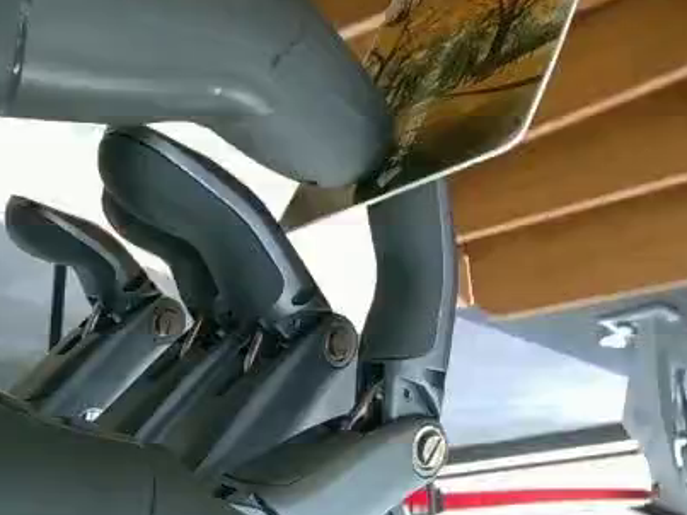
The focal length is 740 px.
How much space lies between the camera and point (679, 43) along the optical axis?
0.183m

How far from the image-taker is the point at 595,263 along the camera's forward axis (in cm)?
23.7

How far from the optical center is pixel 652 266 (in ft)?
0.750

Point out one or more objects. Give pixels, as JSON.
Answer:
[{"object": "card", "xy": [490, 33]}]

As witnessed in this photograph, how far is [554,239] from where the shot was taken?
0.245m

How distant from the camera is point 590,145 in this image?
8.78 inches
